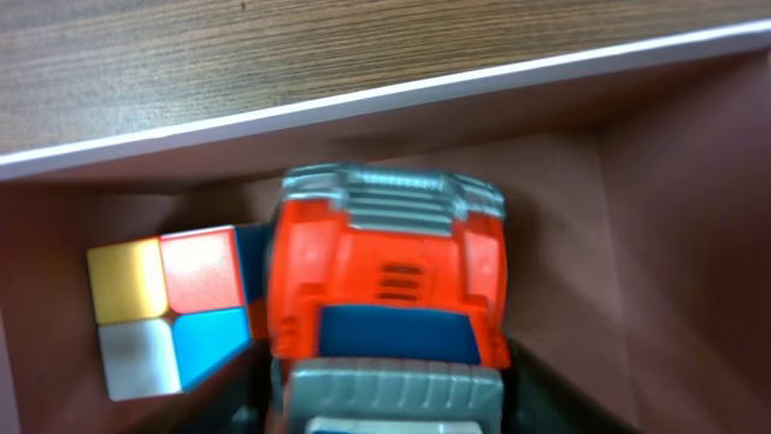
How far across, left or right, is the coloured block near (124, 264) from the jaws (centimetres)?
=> Left: 8.1 centimetres.
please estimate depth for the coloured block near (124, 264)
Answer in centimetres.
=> 12.1 centimetres.
